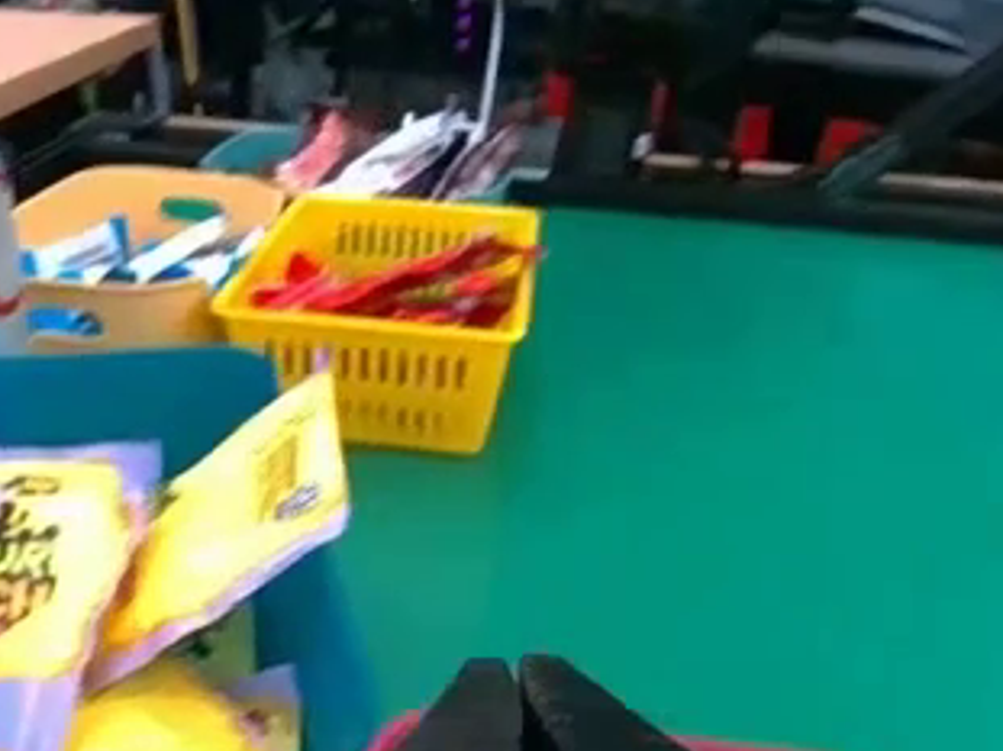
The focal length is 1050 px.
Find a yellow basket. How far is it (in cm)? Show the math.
Location: (414, 369)
Edges: (214, 305), (522, 334)
Apparent span = √((522 - 214)² + (334 - 305)²) = 309 px
Actual span ≈ 11.4 cm
Distance from the camera = focal length · actual span / apparent span = 1050 · 11.4 / 309 = 38.7 cm
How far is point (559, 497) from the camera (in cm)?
38.4
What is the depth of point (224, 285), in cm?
39.8
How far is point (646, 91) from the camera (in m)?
0.66
